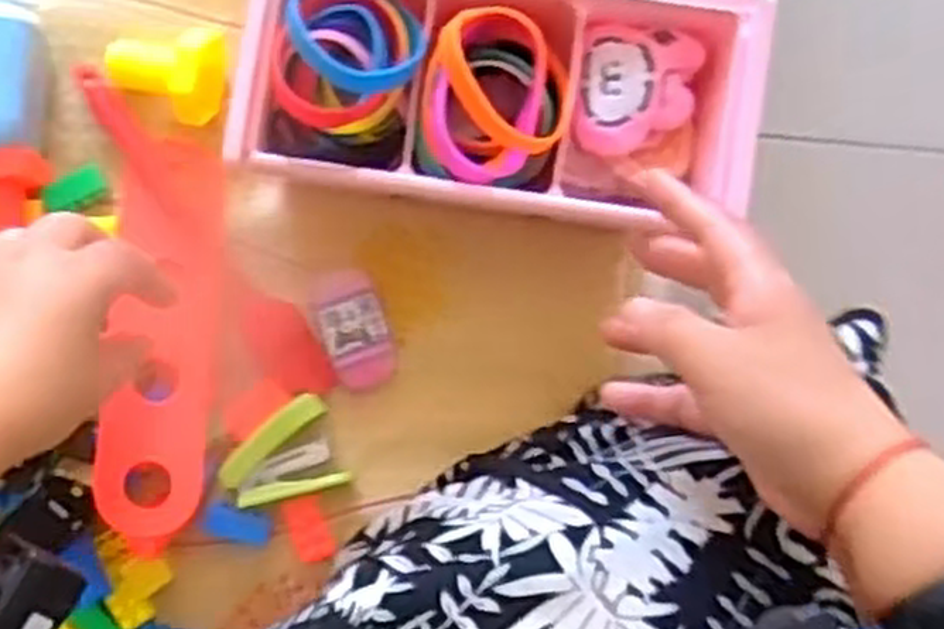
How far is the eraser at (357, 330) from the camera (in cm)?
54.0
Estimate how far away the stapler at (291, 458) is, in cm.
52.7
